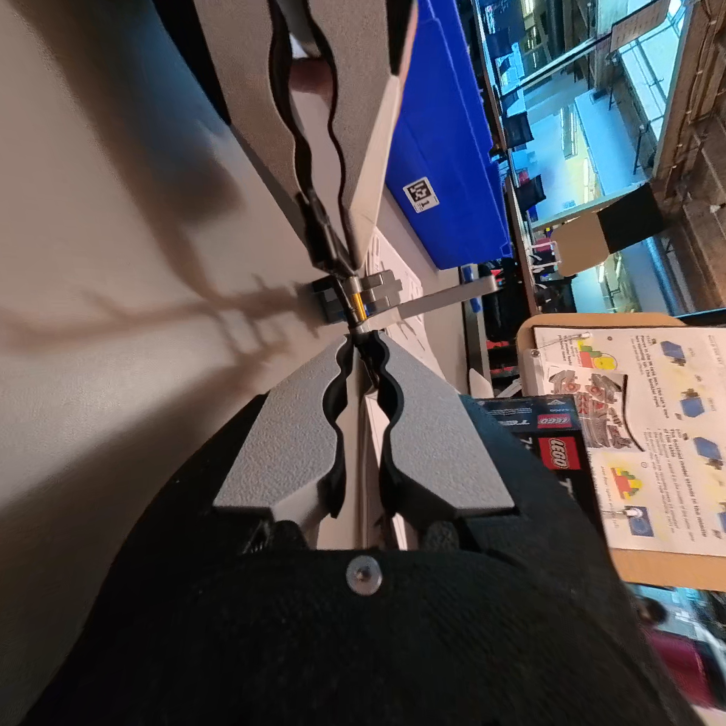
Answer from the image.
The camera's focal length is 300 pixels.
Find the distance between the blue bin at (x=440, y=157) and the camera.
31.7 centimetres or so.
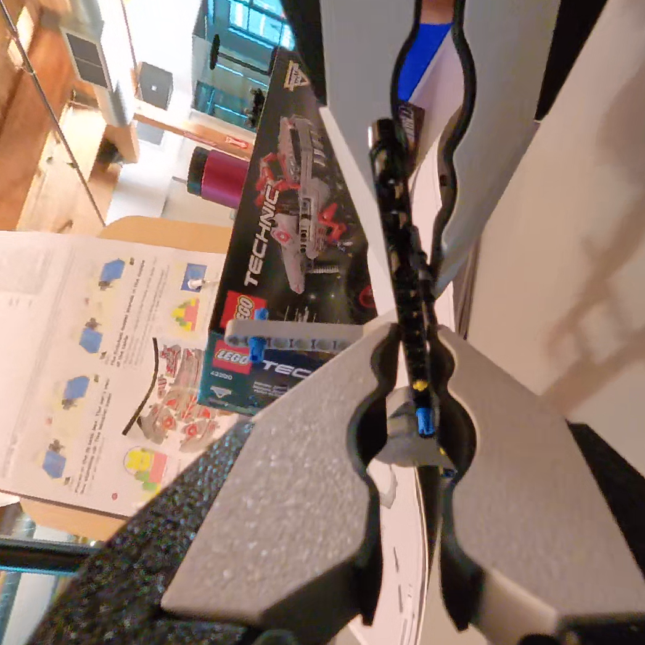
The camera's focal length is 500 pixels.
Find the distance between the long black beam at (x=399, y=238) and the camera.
12.3 centimetres or so.
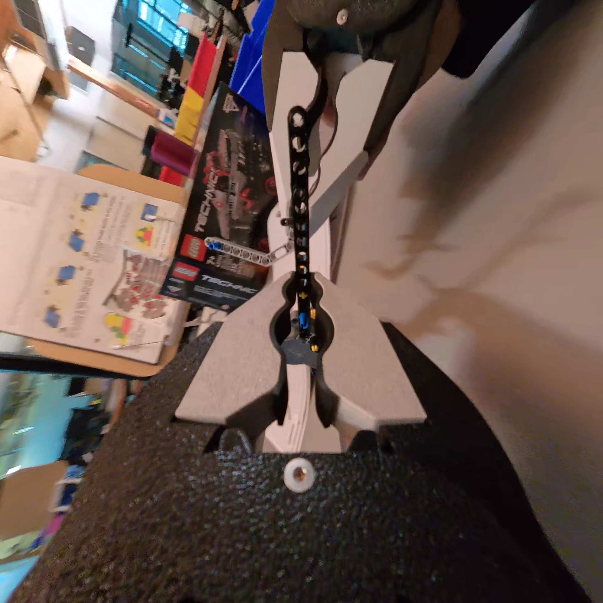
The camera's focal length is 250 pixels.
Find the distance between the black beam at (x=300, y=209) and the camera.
11.0 centimetres or so.
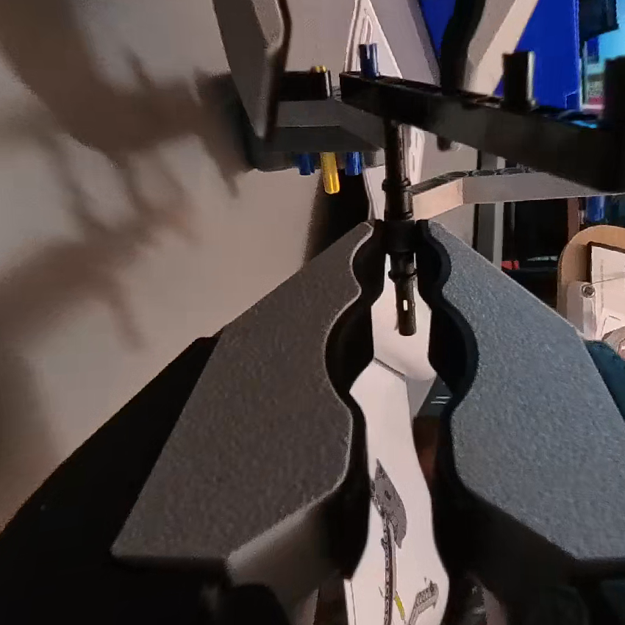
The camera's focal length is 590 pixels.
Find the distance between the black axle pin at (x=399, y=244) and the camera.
13.3 centimetres or so.
